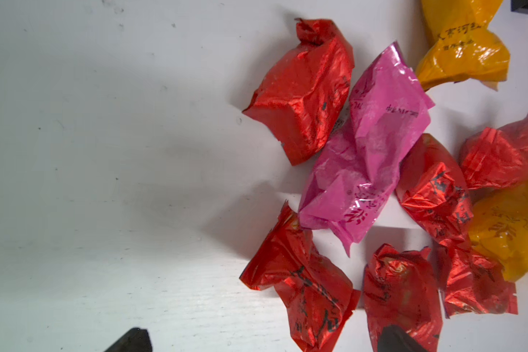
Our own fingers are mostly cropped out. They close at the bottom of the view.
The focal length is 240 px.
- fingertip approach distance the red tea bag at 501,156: 5 inches
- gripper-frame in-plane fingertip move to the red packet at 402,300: right: 4 inches; down: 2 inches
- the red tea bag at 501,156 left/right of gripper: right
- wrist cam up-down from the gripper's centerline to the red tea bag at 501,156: up: 1 inch
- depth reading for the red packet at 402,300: 7 inches
